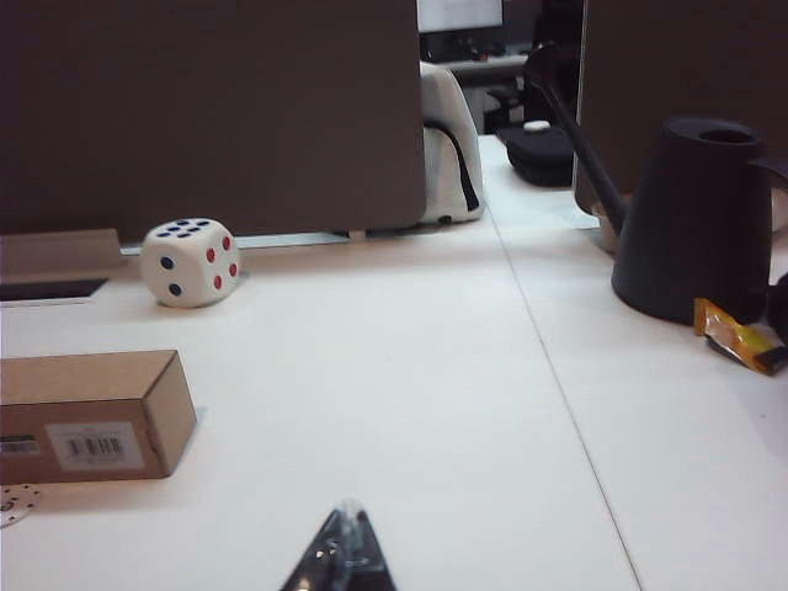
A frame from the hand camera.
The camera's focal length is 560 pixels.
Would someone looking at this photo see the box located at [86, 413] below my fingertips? No.
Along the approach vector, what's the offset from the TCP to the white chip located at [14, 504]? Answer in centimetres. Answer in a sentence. For the fingertips to be even with the white chip located at [14, 504], the arm must advance 18.4 centimetres.
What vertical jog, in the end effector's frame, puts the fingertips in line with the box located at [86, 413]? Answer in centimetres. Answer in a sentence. In the gripper's own frame, the vertical correction needed to align with the box located at [86, 413] is 18.3 centimetres down.
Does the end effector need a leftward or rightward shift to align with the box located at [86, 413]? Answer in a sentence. From the hand's current position, the box located at [86, 413] is to the left.
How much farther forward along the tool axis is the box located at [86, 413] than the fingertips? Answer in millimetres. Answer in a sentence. The approach depth from the fingertips to the box located at [86, 413] is about 213 millimetres.
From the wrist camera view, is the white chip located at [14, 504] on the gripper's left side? yes
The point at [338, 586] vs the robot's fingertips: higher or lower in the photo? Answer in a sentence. In the photo, the point at [338, 586] appears lower than the robot's fingertips.
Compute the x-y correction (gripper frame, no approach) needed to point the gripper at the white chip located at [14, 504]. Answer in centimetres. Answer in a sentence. The in-plane displacement from the gripper axis to the white chip located at [14, 504] amounts to 26.0 centimetres left and 24.2 centimetres down.
